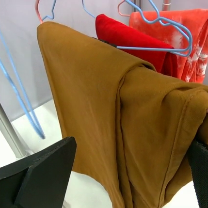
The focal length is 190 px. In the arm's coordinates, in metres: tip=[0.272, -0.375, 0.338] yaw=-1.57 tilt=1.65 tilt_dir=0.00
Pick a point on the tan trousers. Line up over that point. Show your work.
Tan trousers: pixel (96, 107)
Spot straight below the gripper: (129, 158)
Error right in the image ~ -0.030 m
Error up in the image ~ 0.036 m
Image right, in the arm's axes = (cos(yaw), sin(yaw)) = (cos(-1.57), sin(-1.57)) = (0.001, -1.000)
Image up, in the arm's axes = (-sin(yaw), cos(yaw)) = (1.000, 0.001)
Move = error right * image right + error up * image up = -0.030 * (0.001, -1.000) + 0.036 * (1.000, 0.001) = (0.036, 0.030) m
New position = tip + move = (0.272, -0.375) + (0.036, 0.030) = (0.308, -0.345) m
Distance to move = sqrt(0.036**2 + 0.030**2) = 0.047 m
Lined up before moving (within 0.02 m)? 0.047 >= 0.02, so no
